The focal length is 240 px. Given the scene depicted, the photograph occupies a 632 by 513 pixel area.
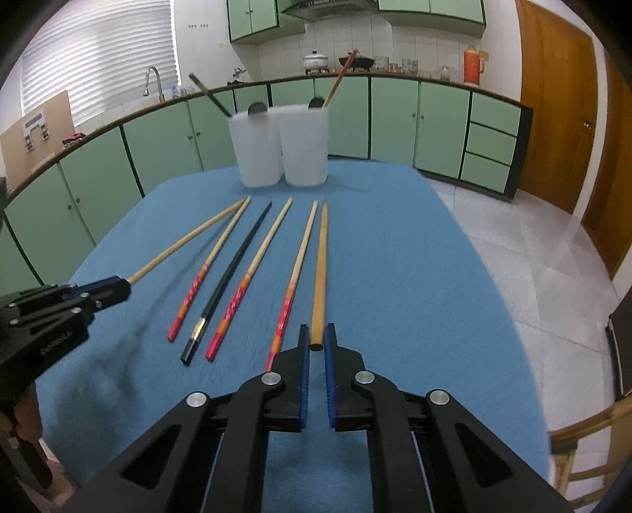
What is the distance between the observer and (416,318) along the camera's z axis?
0.582 feet

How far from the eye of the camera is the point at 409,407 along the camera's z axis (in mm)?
64

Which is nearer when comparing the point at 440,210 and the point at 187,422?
the point at 187,422

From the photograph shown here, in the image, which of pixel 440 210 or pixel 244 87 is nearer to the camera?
pixel 440 210

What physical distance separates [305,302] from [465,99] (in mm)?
1778

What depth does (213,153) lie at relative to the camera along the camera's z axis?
1.552 meters

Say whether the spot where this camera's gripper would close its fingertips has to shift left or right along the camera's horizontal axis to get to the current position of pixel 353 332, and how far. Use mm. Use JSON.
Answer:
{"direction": "right", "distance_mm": 27}

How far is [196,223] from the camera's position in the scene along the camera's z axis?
12.19 inches

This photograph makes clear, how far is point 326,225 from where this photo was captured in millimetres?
273

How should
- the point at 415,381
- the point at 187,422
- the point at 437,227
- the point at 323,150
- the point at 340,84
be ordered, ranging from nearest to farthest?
the point at 187,422 < the point at 415,381 < the point at 437,227 < the point at 323,150 < the point at 340,84

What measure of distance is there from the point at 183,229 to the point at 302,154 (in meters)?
0.202

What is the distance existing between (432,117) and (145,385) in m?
1.898

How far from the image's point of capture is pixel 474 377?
0.439 ft

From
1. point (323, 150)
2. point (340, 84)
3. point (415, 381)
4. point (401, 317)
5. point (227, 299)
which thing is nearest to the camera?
point (415, 381)

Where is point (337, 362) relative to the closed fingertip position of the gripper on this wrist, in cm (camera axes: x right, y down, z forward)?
(0.7, -0.2, -4.5)

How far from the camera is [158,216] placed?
0.348m

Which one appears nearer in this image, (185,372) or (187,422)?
(187,422)

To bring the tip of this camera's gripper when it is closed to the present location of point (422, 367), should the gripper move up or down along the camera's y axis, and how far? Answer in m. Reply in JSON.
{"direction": "down", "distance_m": 0.032}

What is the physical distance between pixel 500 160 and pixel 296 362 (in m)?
1.908

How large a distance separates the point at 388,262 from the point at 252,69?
297.6 centimetres

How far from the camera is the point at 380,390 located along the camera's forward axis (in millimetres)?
66

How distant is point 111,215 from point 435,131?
7.220ft

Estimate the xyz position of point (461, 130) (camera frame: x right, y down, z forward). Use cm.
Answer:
(101.1, -95.7, 125.6)

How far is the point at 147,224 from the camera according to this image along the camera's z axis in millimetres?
331

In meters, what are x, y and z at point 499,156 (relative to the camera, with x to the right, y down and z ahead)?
(1.294, -0.791, 1.203)

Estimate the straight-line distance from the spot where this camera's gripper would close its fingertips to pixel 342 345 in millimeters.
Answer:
45

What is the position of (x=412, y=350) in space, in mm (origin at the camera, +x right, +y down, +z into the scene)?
(70, 59, 158)
